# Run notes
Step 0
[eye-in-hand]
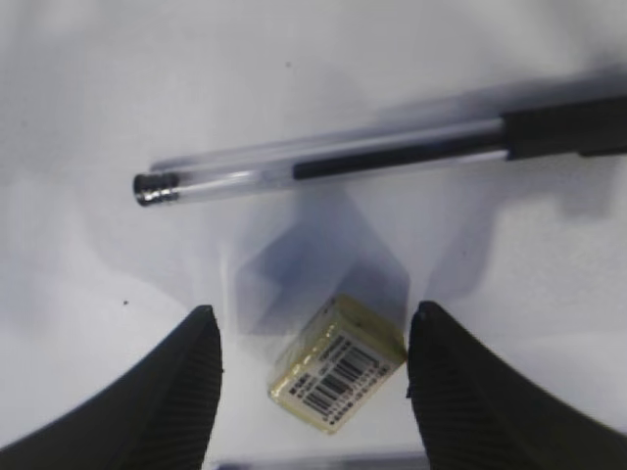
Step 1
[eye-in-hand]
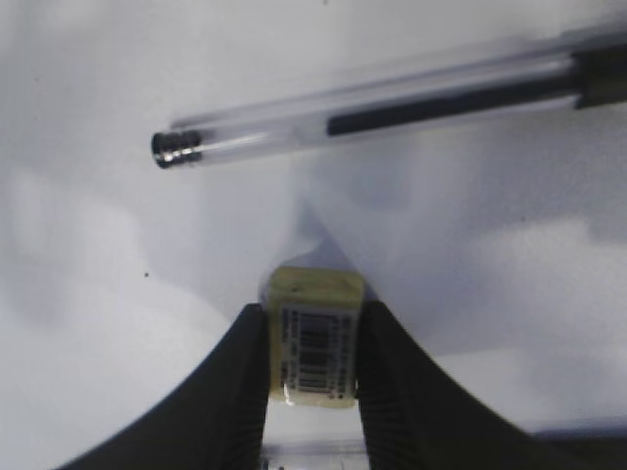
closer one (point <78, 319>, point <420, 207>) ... point <420, 207>
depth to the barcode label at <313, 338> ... 107 millimetres
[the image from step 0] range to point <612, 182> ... 109 millimetres
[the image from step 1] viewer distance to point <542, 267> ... 109 millimetres
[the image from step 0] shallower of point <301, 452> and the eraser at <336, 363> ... the eraser at <336, 363>
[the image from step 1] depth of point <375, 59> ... 94 millimetres
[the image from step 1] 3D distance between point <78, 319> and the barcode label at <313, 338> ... 70 millimetres
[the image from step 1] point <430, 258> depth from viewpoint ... 112 millimetres
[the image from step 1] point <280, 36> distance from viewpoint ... 95 millimetres
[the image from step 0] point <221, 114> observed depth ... 109 millimetres
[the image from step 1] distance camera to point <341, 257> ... 114 millimetres
